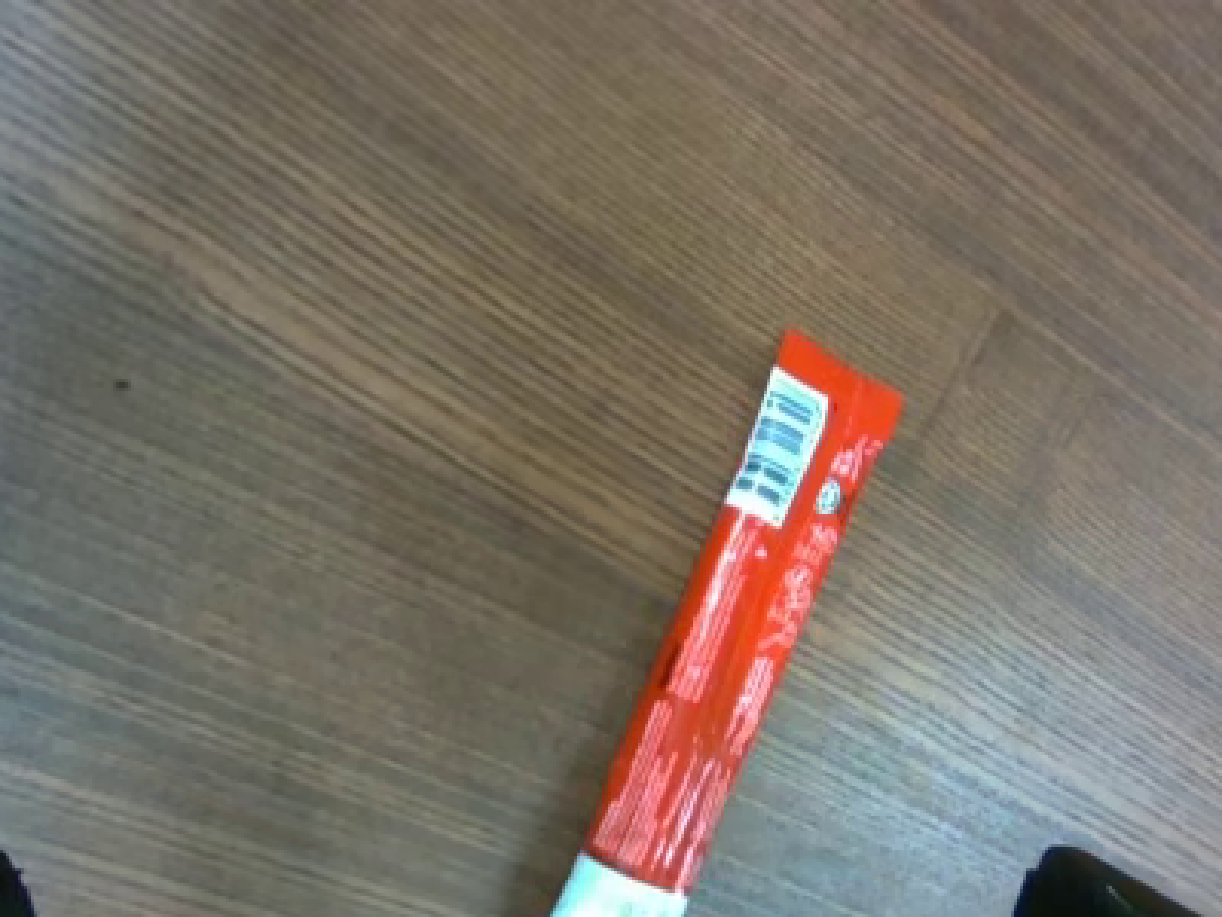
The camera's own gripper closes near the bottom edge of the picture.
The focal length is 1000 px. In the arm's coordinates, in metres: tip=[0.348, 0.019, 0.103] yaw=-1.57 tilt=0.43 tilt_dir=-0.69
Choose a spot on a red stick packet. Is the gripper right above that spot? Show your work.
Red stick packet: pixel (829, 411)
Spot straight below the gripper: (370, 639)
Offset right in the picture: about 0.106 m
Offset up in the picture: about 0.048 m
Picture right, in the arm's axes = (cos(yaw), sin(yaw)) = (cos(-1.57), sin(-1.57)) = (0.001, -1.000)
Picture up, in the arm's axes = (-sin(yaw), cos(yaw)) = (1.000, 0.001)
Move = offset right * picture right + offset up * picture up = 0.106 * (0.001, -1.000) + 0.048 * (1.000, 0.001) = (0.048, -0.106) m
New position = tip + move = (0.348, 0.019) + (0.048, -0.106) = (0.396, -0.087) m
Length of the move = sqrt(0.048^2 + (-0.106)^2) = 0.116 m
Lined up (within 0.02 m)? 0.116 >= 0.02, so no
